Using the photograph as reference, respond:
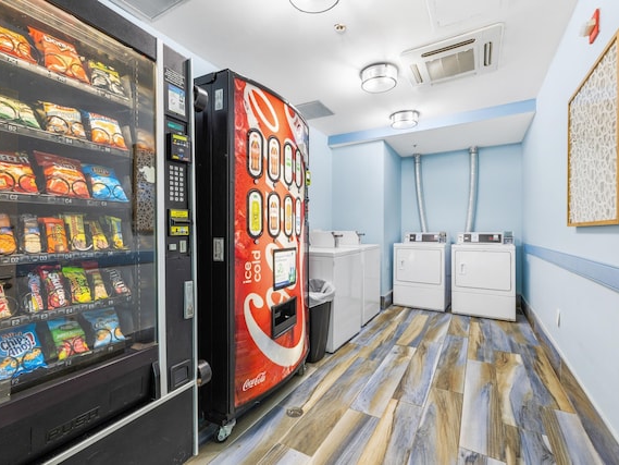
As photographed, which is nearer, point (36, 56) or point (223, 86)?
point (36, 56)

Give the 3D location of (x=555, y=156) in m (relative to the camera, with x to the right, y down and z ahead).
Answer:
(2.01, -0.63, 2.50)

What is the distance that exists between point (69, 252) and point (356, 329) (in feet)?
8.93

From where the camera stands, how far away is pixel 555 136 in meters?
2.49

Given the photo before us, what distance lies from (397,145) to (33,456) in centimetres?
465

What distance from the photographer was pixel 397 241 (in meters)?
5.04

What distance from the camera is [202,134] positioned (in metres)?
1.60

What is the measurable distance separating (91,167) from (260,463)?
1.53 metres

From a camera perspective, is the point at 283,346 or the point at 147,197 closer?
the point at 147,197

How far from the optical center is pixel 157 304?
3.76 ft

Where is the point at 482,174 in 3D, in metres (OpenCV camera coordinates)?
(2.65, -0.89, 4.64)

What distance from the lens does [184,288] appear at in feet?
4.06

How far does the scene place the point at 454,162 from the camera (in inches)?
189

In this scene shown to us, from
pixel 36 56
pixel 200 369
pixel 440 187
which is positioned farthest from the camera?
pixel 440 187

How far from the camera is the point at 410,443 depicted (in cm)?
156

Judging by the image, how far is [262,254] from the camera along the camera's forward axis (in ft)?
5.67

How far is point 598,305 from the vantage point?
1.62 meters

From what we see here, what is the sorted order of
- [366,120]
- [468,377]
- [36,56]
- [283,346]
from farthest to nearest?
1. [366,120]
2. [468,377]
3. [283,346]
4. [36,56]

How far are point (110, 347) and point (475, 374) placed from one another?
2.46 m

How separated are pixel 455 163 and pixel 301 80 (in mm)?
3135

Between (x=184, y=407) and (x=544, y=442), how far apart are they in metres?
1.82

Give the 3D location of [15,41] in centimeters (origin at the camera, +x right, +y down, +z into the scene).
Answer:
(-92, -59, 88)

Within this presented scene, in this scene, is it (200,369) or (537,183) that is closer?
(200,369)
